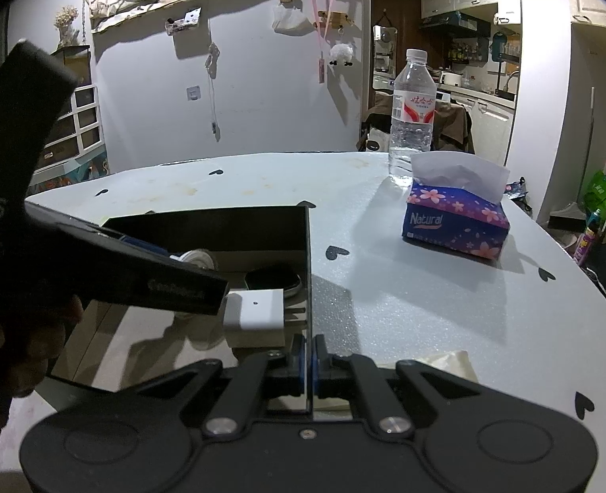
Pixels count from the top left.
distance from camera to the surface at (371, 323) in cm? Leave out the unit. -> 22.1
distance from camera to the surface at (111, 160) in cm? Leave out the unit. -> 110.5
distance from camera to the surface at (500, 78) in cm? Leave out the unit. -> 177.8
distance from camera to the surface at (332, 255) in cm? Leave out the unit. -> 29.8
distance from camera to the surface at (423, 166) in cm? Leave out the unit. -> 29.8
